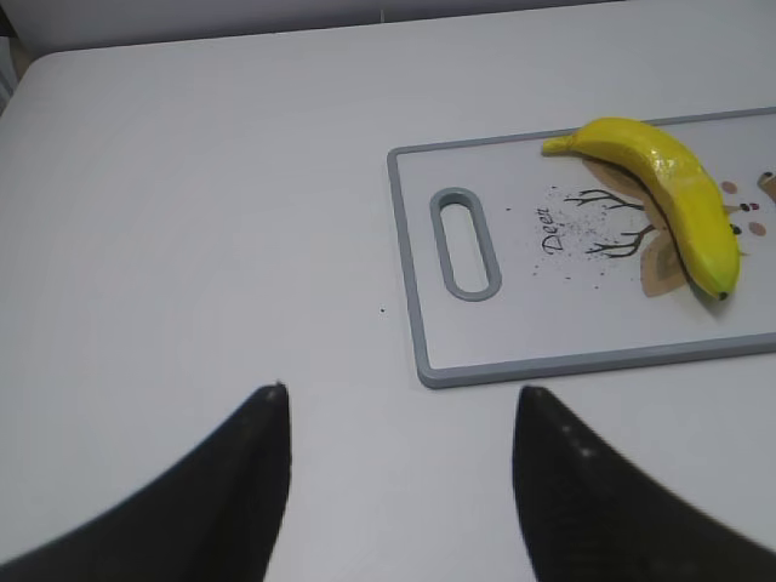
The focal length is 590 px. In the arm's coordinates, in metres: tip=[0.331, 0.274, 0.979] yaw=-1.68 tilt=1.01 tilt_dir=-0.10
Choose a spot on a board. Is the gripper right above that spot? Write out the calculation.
Board: pixel (586, 291)
Spot straight below the gripper: below the picture
Gap right in the picture ≈ 0.128 m
Gap up in the picture ≈ 0.193 m
Picture right, in the arm's axes = (cos(yaw), sin(yaw)) = (cos(-1.68), sin(-1.68)) = (-0.109, -0.994)
Picture up, in the arm's axes = (-sin(yaw), cos(yaw)) = (0.994, -0.109)
Move = gap right * picture right + gap up * picture up = 0.128 * (-0.109, -0.994) + 0.193 * (0.994, -0.109) = (0.178, -0.148) m
Goal = tip + move = (0.331, 0.274) + (0.178, -0.148) = (0.509, 0.126) m
Length of the move = sqrt(0.178^2 + (-0.148)^2) = 0.231 m
Lined up (within 0.02 m)? 0.231 >= 0.02, so no
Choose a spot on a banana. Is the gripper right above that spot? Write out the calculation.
Banana: pixel (685, 193)
Spot straight below the gripper: below the picture
Gap right in the picture ≈ 0.201 m
Gap up in the picture ≈ 0.257 m
Picture right, in the arm's axes = (cos(yaw), sin(yaw)) = (cos(-1.68), sin(-1.68)) = (-0.109, -0.994)
Picture up, in the arm's axes = (-sin(yaw), cos(yaw)) = (0.994, -0.109)
Move = gap right * picture right + gap up * picture up = 0.201 * (-0.109, -0.994) + 0.257 * (0.994, -0.109) = (0.234, -0.228) m
Goal = tip + move = (0.331, 0.274) + (0.234, -0.228) = (0.565, 0.046) m
Length of the move = sqrt(0.234^2 + (-0.228)^2) = 0.327 m
Lined up (within 0.02 m)? 0.327 >= 0.02, so no
